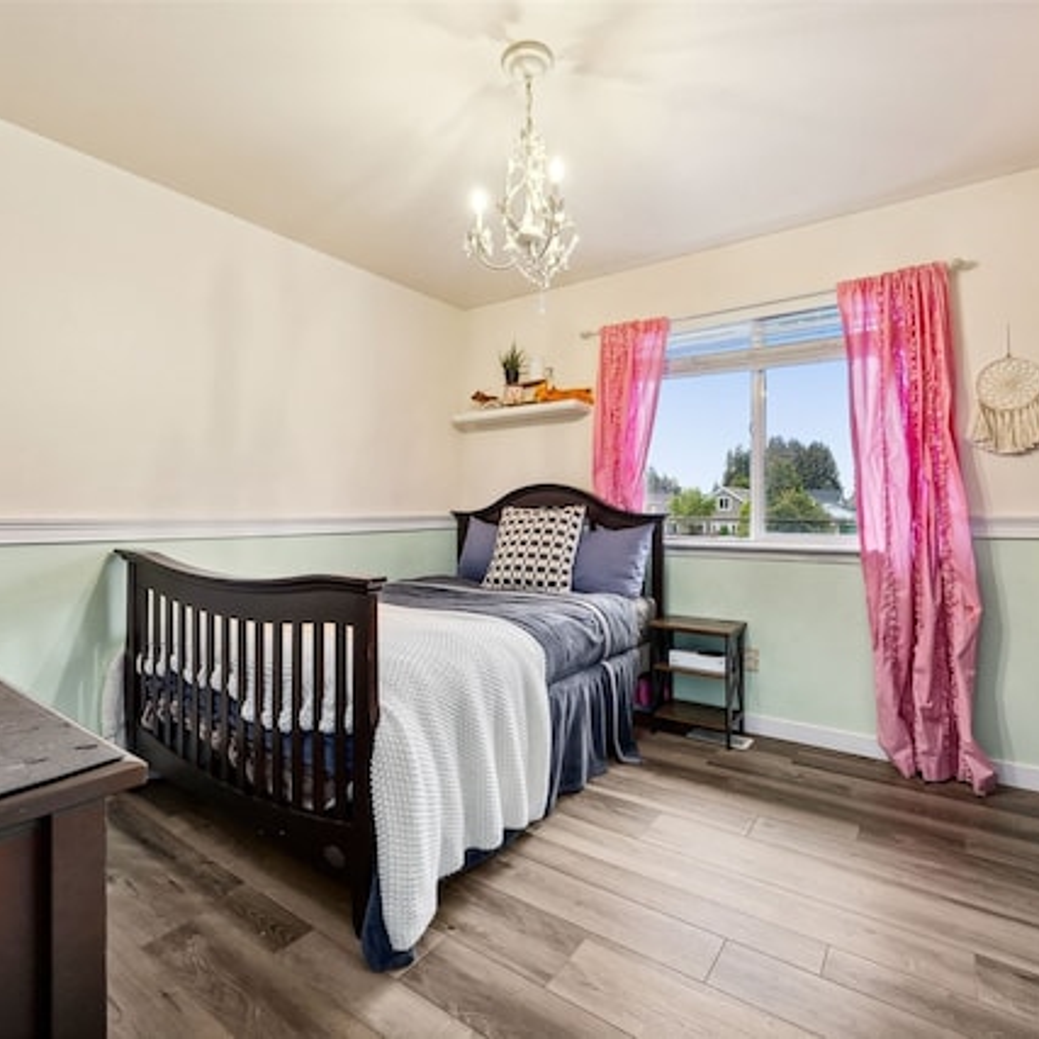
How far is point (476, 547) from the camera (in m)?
3.562
